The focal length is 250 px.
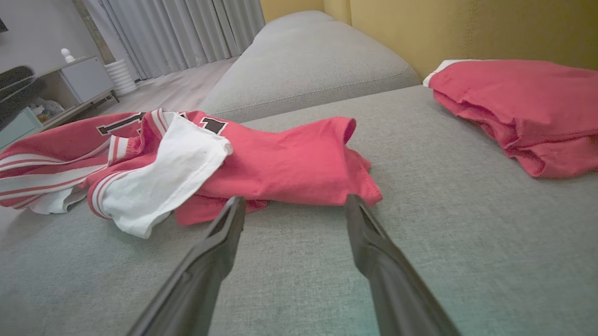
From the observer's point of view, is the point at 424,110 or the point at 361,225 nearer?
the point at 361,225

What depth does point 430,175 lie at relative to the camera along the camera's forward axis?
19.3 cm

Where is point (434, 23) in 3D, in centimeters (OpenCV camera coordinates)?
(27.7, -29.4, 52.0)

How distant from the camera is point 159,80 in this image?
124.33 inches

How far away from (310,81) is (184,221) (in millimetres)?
465

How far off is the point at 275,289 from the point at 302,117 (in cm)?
24.8

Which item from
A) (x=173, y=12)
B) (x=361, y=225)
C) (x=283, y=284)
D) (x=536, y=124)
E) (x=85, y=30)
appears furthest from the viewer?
(x=173, y=12)

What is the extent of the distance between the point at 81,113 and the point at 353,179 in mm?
3316

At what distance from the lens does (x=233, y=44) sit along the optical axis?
3323 millimetres

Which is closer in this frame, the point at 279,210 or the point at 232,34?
the point at 279,210

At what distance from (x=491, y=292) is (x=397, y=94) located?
0.949ft

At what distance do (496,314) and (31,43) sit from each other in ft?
11.138

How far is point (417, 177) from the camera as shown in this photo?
193 millimetres

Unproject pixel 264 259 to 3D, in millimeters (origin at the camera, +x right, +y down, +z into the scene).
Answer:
(-23, 60, 156)

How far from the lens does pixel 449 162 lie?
0.201 meters

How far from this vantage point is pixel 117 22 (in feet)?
10.211

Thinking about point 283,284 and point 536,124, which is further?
point 536,124

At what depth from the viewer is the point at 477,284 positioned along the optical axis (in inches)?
4.93

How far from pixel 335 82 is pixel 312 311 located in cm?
51.1

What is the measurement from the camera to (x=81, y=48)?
260.1 centimetres

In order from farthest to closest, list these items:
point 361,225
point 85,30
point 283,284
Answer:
1. point 85,30
2. point 283,284
3. point 361,225

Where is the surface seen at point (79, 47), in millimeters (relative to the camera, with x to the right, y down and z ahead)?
(-2372, -1311, 2583)

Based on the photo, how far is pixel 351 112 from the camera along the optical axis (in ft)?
1.066
